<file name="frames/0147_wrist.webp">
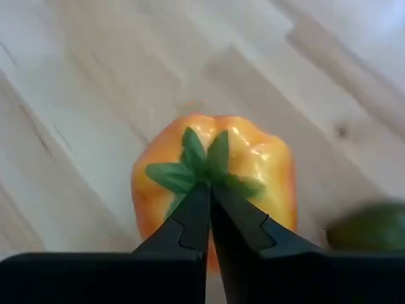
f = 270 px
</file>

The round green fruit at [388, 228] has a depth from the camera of 13 centimeters.
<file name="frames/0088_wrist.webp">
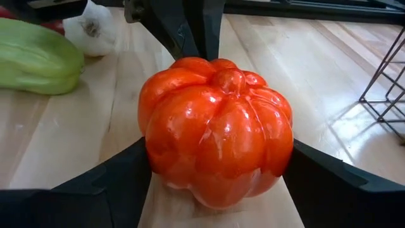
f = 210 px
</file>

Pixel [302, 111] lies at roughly 18 centimeters from the camera.
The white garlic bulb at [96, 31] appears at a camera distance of 18 centimeters.
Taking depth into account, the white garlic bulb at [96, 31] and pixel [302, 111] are 19 centimeters apart.
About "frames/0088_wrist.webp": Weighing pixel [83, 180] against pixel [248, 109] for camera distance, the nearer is pixel [83, 180].
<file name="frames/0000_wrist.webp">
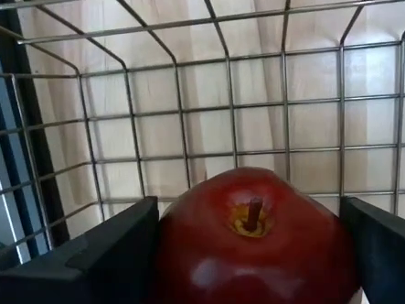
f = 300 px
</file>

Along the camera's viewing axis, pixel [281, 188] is 10 centimeters out.
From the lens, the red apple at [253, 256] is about 8 centimeters away.
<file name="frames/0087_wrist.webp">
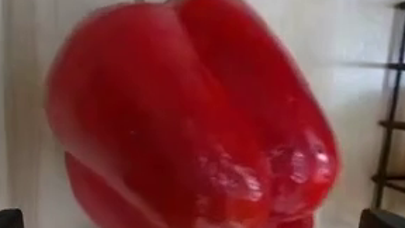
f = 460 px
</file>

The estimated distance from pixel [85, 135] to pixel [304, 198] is 5 centimeters.
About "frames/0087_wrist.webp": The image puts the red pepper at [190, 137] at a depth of 9 centimeters.
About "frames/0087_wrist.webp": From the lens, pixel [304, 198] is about 10 centimeters away.
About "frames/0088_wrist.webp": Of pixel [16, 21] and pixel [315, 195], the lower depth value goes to pixel [315, 195].
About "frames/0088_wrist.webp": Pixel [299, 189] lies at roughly 9 centimeters from the camera.
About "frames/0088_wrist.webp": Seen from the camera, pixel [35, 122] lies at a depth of 14 centimeters.
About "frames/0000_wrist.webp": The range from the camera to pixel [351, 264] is 9 centimeters.
